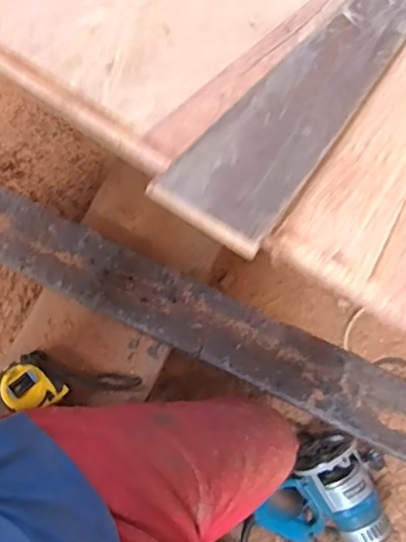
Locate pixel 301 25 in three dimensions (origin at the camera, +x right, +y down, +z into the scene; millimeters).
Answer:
(104, -266, 659)

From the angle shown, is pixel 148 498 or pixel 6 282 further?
pixel 6 282

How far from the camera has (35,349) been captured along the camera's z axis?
0.68 m

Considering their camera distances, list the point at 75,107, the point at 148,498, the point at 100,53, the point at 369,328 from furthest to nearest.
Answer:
the point at 369,328, the point at 148,498, the point at 100,53, the point at 75,107

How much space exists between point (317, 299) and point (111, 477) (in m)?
0.94

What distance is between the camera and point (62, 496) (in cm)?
50.0

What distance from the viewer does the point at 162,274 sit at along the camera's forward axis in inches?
27.90

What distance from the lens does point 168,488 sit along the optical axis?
573 millimetres

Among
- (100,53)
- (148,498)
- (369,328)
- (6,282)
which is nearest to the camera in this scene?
(100,53)

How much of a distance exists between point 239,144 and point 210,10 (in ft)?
0.75

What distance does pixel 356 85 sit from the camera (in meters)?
0.60

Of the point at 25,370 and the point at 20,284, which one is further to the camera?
the point at 20,284

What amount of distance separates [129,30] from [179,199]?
224 mm

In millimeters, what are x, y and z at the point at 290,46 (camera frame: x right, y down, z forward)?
(86, -226, 611)

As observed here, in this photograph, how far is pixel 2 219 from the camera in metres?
0.71

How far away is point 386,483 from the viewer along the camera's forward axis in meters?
1.30

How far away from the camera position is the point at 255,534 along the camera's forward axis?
1.25 m

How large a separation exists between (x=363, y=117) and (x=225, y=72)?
136 mm

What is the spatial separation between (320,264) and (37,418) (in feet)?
1.08

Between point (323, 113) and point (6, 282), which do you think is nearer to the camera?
point (323, 113)

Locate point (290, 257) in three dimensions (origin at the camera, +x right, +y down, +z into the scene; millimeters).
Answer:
(62, -9, 432)

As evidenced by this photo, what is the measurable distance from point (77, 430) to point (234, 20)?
450 millimetres

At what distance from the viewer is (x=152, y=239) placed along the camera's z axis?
759 millimetres
